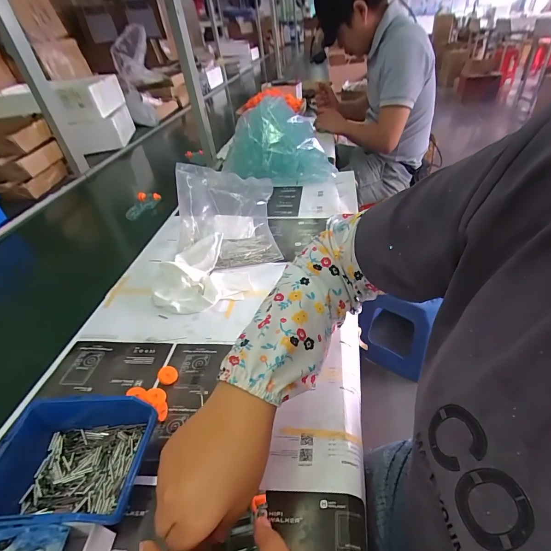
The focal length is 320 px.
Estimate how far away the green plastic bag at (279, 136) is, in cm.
86.0
